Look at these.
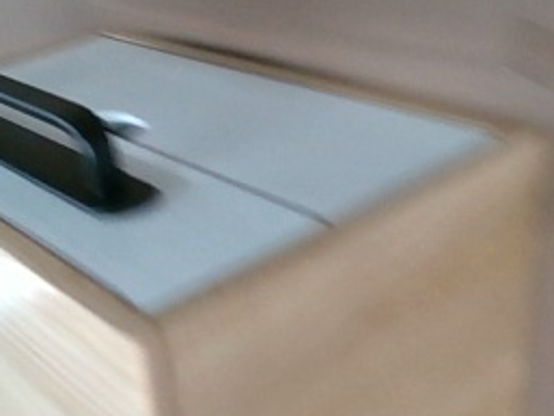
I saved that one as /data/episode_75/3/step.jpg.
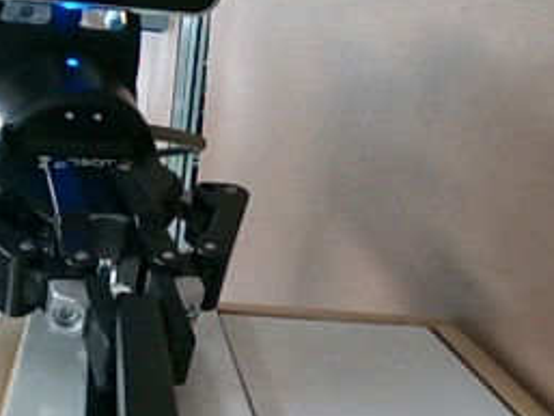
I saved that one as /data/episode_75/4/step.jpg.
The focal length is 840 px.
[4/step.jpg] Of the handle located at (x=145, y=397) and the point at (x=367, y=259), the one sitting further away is the point at (x=367, y=259).
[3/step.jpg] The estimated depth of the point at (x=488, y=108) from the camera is 36.7cm.
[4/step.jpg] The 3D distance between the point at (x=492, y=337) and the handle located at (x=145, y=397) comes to 20.4cm.
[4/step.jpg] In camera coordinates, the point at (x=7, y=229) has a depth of 25.7cm.
